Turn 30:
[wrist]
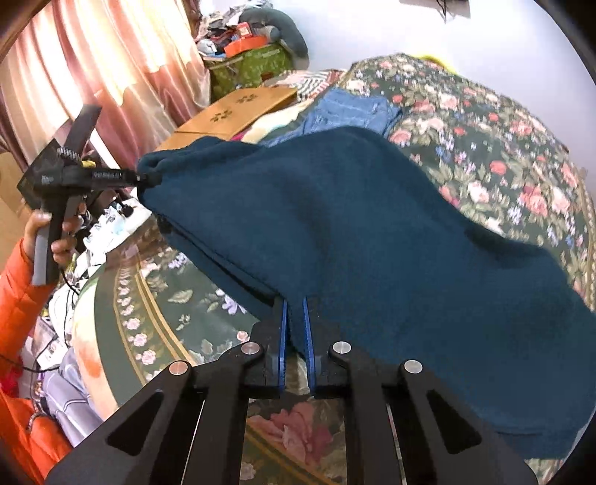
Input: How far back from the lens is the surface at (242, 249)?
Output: It's 16.0cm away.
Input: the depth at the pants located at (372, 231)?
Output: The pants located at (372, 231) sits about 16.8cm away.
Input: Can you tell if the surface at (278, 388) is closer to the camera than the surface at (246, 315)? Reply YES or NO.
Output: YES
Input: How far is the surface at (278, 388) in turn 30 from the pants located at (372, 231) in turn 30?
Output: Best guess: 13.5cm.
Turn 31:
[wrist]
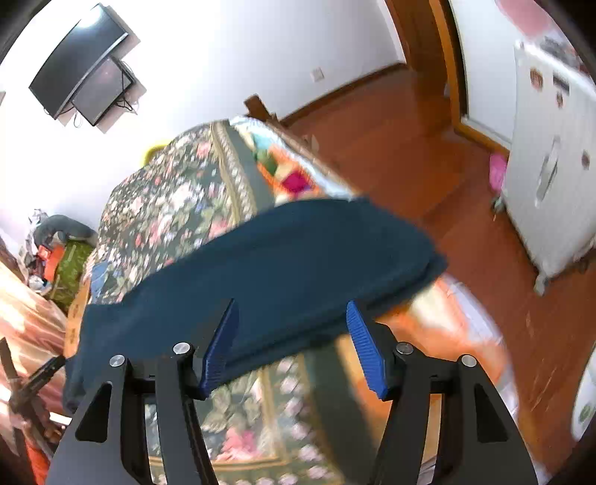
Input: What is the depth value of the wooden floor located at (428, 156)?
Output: The camera is 86.7cm from the wooden floor located at (428, 156).
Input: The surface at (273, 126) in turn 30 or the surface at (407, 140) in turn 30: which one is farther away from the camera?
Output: the surface at (273, 126) in turn 30
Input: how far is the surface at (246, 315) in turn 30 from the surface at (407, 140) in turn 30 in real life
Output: Roughly 30.7cm.
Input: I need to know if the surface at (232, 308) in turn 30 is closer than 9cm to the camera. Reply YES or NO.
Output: NO
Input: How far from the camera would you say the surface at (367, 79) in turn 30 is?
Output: Its depth is about 49.4cm.
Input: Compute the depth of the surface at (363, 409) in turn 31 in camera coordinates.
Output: Roughly 15.0cm from the viewpoint.
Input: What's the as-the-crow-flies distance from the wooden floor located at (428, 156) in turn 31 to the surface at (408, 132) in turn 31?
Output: Best guess: 22.7cm.
